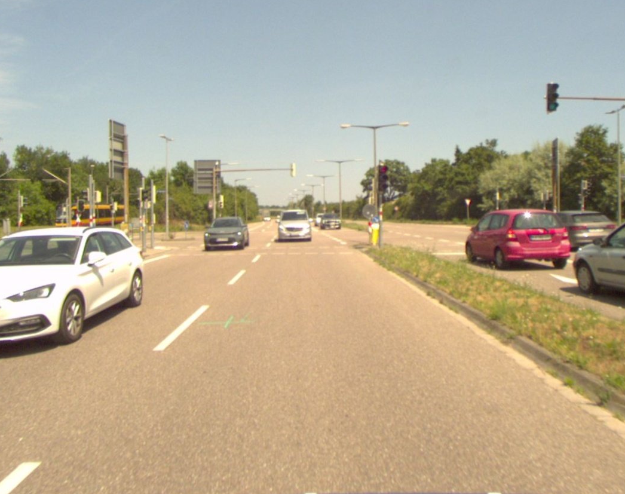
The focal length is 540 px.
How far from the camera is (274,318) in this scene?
8.83m

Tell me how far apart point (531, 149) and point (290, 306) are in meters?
56.4

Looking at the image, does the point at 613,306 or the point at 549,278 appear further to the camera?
the point at 549,278

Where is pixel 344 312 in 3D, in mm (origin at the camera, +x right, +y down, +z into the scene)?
(520, 1063, 8948)

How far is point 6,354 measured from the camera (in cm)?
609

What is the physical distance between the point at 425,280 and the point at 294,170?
3754cm

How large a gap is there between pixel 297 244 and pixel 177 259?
949 cm

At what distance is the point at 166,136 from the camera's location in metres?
37.1

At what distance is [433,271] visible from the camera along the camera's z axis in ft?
39.4

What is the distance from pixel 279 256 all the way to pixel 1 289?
14.7 metres

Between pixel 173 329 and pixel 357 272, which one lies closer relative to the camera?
pixel 173 329

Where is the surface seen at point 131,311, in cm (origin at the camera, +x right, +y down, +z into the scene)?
(-310, 109, 936)

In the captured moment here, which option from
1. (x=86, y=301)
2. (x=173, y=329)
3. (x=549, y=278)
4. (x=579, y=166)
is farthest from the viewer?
(x=579, y=166)

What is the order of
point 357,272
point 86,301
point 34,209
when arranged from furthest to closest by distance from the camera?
point 34,209, point 357,272, point 86,301

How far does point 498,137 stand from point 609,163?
16416 millimetres

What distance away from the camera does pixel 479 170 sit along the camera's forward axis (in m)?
67.4

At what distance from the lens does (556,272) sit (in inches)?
524

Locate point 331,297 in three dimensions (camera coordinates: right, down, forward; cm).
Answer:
(38, 98, 1077)

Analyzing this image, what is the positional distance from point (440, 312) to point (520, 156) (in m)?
59.1

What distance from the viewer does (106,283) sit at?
26.4 ft

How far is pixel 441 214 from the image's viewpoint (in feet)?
256

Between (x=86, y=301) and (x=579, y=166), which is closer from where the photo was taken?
(x=86, y=301)

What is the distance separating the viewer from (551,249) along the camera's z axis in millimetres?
13068
